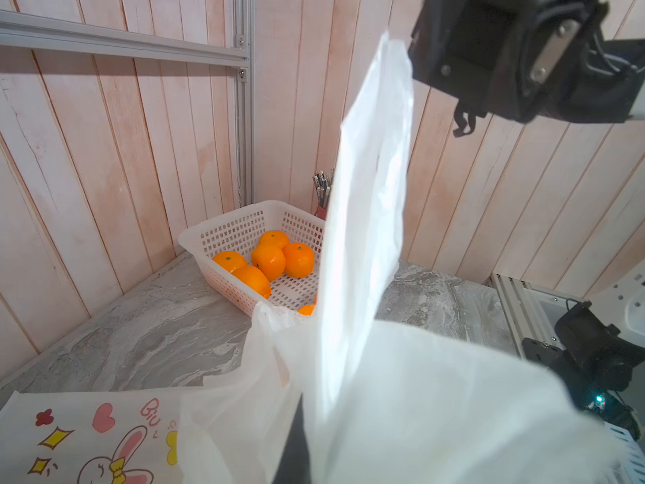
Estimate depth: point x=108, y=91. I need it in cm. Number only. 42.3
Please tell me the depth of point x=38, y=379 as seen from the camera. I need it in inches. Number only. 14.0
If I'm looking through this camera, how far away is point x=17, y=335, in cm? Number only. 37.3
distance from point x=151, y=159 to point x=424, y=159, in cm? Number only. 58.4
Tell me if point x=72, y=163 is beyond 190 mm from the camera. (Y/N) Y
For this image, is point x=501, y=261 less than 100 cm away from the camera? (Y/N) Y
